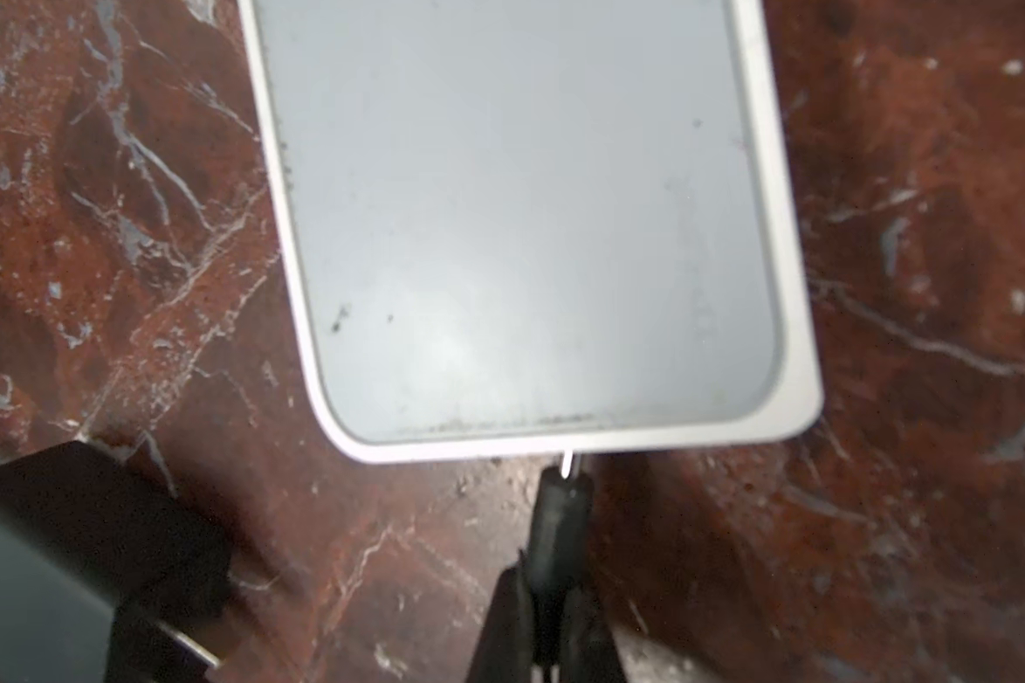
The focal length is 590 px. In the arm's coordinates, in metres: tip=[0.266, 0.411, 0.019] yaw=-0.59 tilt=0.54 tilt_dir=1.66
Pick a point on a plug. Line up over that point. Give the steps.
Plug: at (84, 564)
Spot straight below the gripper: (548, 567)
Error right in the image ≈ -0.083 m
Error up in the image ≈ -0.004 m
Image right, in the arm's axes = (cos(yaw), sin(yaw)) = (cos(-0.59), sin(-0.59)) = (0.831, -0.556)
Image up, in the arm's axes = (-sin(yaw), cos(yaw)) = (0.556, 0.831)
Move = error right × image right + error up × image up = -0.083 × (0.831, -0.556) + (-0.004) × (0.556, 0.831) = (-0.071, 0.043) m
Target = tip + move = (0.266, 0.411) + (-0.071, 0.043) = (0.195, 0.454) m
Length of the move = √((-0.071)² + 0.043²) = 0.083 m
Lined up already (within 0.02 m)? 0.083 ≥ 0.02, so no
